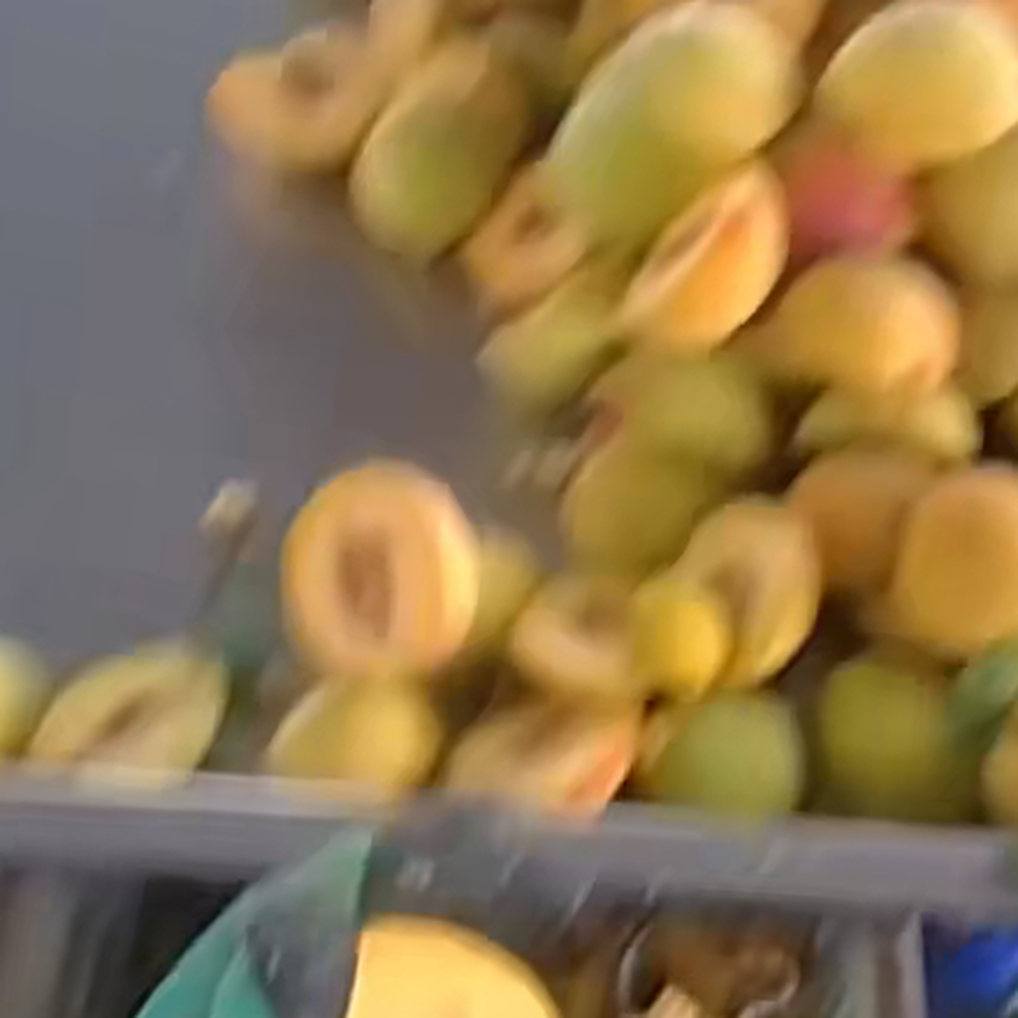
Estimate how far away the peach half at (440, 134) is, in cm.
61.6
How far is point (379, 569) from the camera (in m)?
0.472
